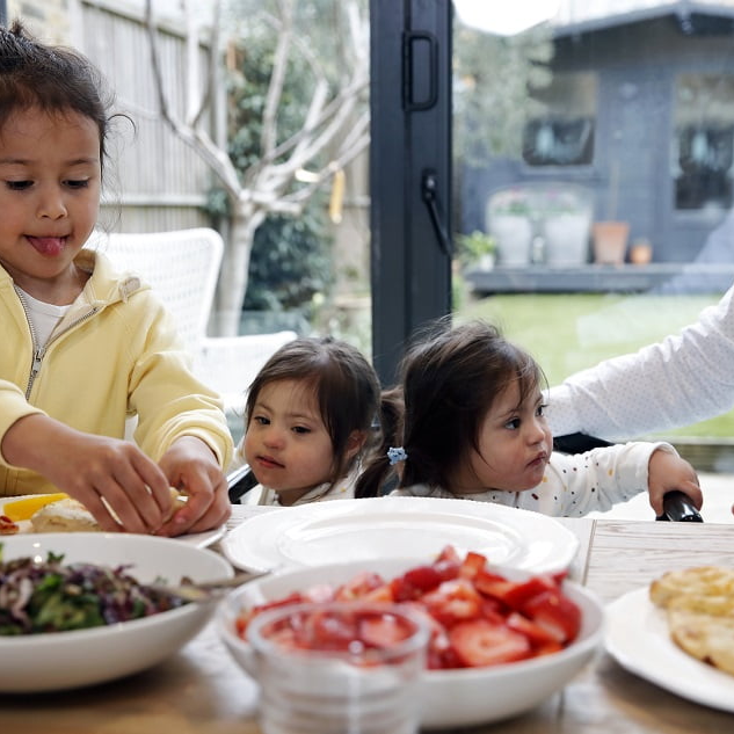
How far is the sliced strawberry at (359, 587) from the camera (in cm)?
92.8
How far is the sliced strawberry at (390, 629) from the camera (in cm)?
72.1
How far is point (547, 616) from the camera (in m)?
0.862
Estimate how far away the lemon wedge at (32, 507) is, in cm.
140.5
